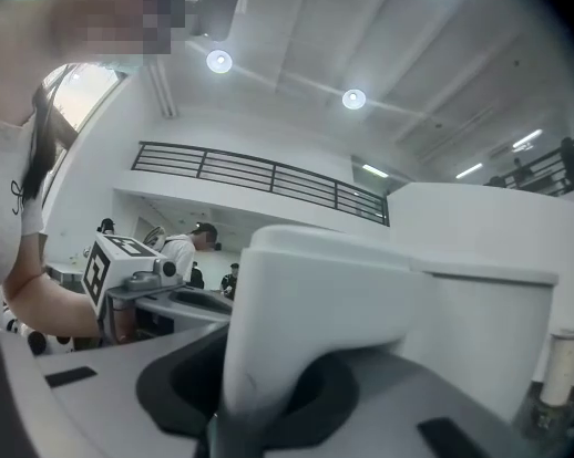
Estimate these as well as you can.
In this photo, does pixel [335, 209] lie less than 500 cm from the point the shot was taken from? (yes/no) yes
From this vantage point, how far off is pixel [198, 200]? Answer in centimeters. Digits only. 269.2
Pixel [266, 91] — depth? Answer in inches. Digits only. 131.0
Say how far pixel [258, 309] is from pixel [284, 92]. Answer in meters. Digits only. 4.603
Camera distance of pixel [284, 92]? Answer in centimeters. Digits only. 335.7
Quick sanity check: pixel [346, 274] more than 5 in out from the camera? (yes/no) no
